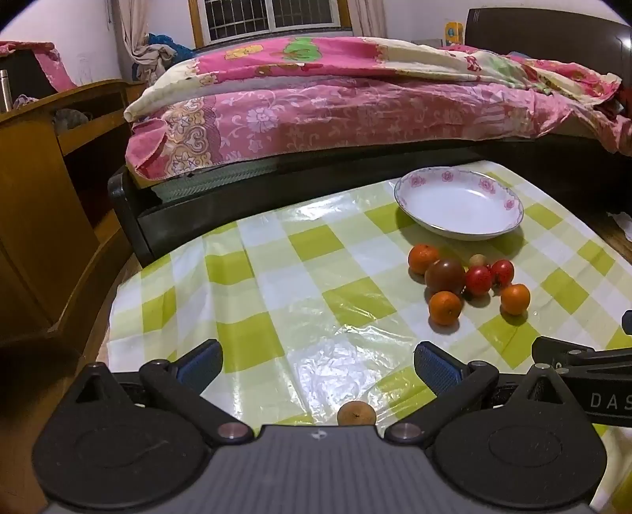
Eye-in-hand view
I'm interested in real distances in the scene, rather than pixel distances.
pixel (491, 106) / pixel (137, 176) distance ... 632 millimetres.
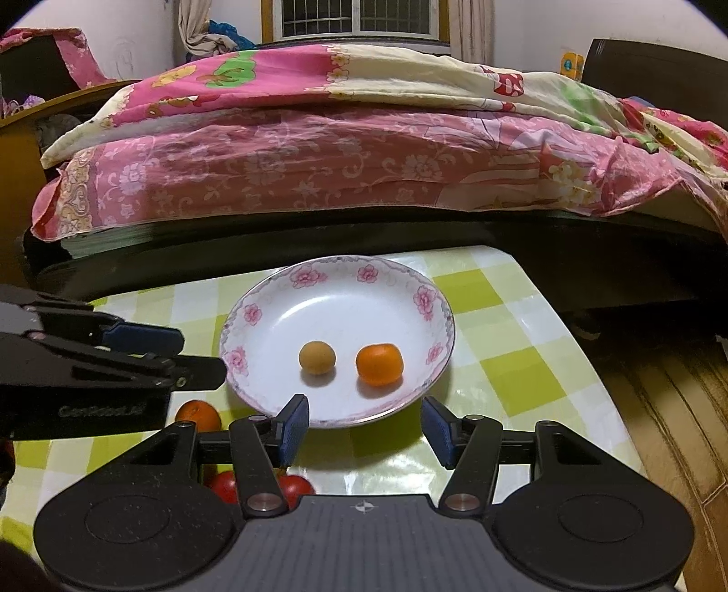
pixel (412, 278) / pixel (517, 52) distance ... 2868 millimetres.
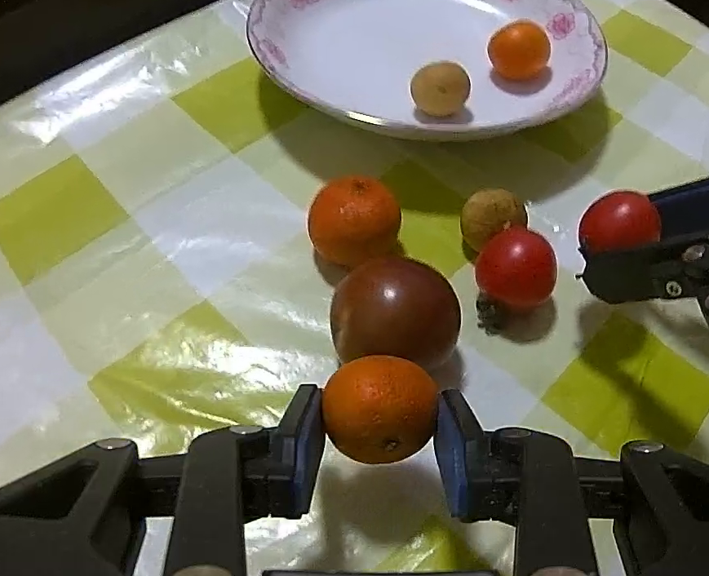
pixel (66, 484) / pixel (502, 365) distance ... 158 millimetres.
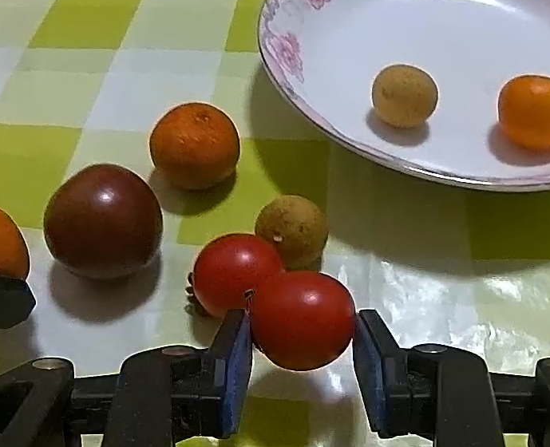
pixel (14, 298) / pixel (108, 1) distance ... 211 millimetres.
